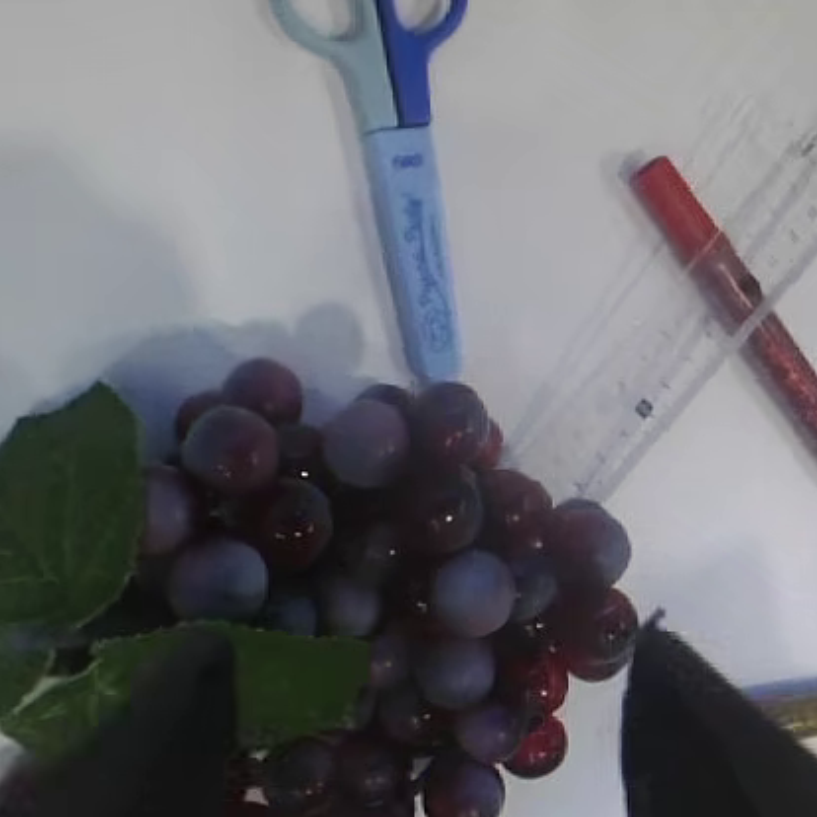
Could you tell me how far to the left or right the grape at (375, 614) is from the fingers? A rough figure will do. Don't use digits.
One centimetre left
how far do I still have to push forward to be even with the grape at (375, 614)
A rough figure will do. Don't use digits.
Nine centimetres
